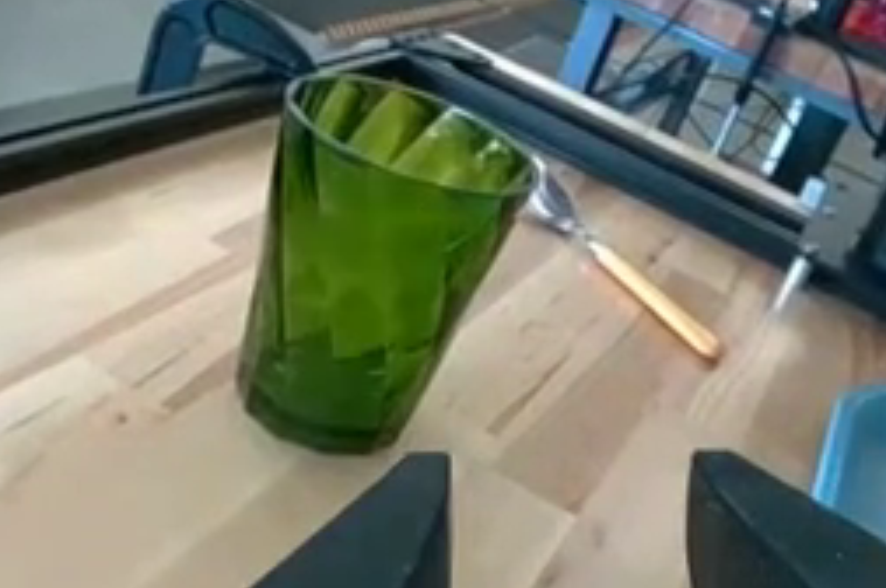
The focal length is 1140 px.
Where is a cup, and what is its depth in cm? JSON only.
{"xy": [397, 180], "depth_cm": 35.3}
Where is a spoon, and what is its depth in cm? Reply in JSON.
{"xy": [709, 341], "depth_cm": 59.5}
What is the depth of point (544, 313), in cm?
56.6
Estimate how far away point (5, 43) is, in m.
2.906
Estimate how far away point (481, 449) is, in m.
0.442
